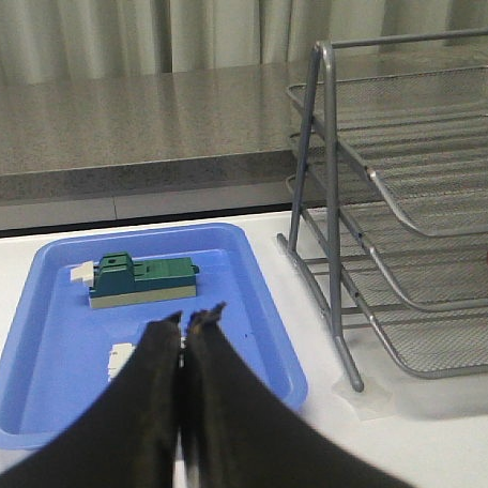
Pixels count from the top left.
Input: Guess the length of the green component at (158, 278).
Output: That's around 11.8 centimeters.
